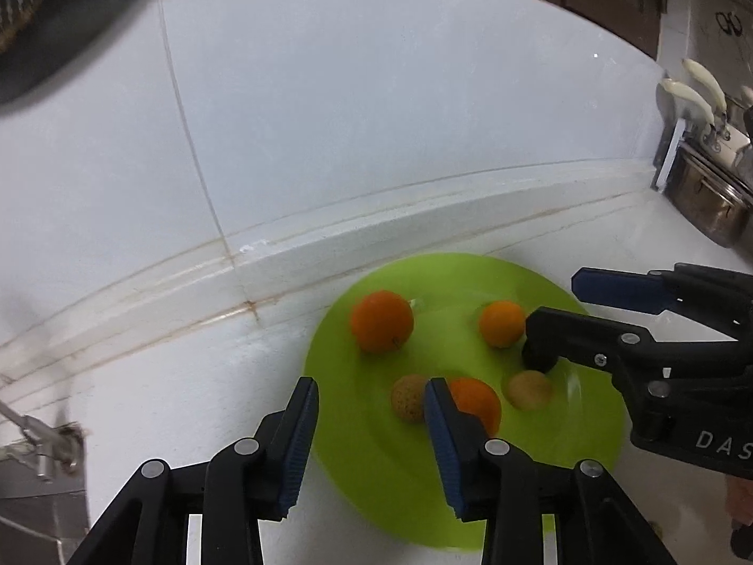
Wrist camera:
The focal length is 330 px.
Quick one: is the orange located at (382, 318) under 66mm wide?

yes

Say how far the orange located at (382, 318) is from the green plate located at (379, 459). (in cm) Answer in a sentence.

From the orange located at (382, 318) to the green plate located at (379, 459) it is 8.5cm.

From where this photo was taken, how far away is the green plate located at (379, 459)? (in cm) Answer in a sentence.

The green plate located at (379, 459) has a depth from the camera of 16.6cm.

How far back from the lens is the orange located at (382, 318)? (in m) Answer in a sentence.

From the viewpoint of this photo, the orange located at (382, 318) is 0.202m away.

